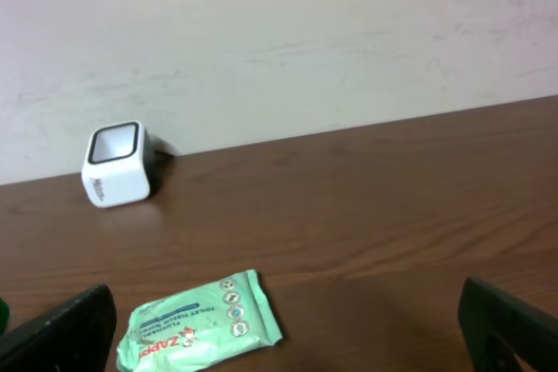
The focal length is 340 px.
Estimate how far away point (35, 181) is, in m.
0.619
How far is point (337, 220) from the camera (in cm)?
38.7
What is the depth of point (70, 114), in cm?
56.7
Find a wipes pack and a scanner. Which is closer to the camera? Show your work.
Wipes pack: at (195, 321), depth ≈ 26.5 cm
Scanner: at (116, 163), depth ≈ 46.8 cm
Compare the depths: 26.5 < 46.8
Answer: wipes pack
